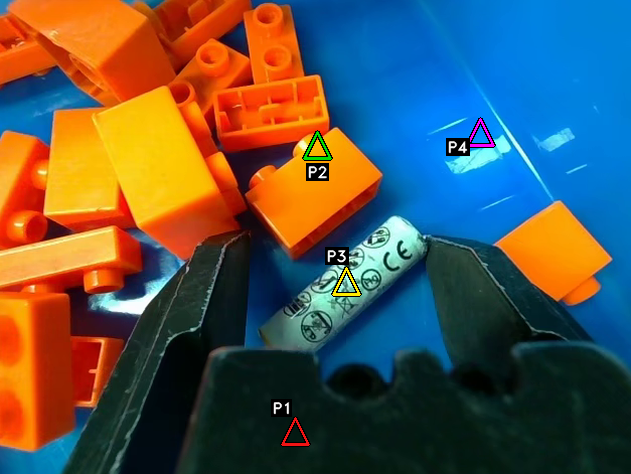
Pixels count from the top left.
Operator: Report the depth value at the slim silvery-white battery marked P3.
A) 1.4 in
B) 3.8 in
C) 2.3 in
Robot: B) 3.8 in
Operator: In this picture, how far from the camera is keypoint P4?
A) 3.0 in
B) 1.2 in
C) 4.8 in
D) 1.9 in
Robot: C) 4.8 in
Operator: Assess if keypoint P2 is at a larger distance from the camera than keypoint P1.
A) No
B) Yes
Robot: B) Yes
